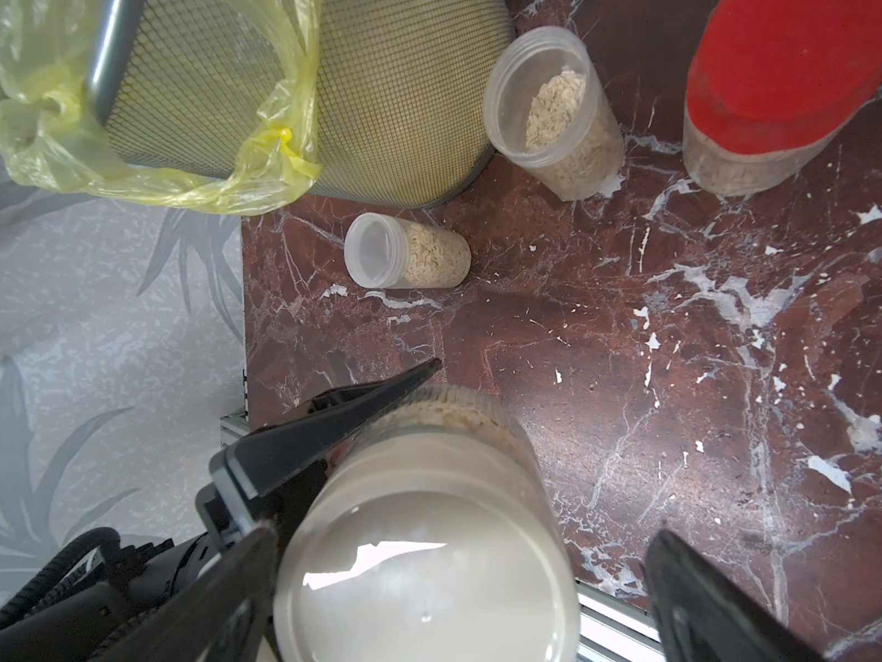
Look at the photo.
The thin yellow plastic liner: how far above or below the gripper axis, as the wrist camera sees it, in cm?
A correction of 11.3 centimeters up.

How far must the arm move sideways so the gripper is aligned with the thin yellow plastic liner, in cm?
13.7 centimeters left to line up with the thin yellow plastic liner.

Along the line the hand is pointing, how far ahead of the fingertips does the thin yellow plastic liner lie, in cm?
Estimated 8.1 centimeters.

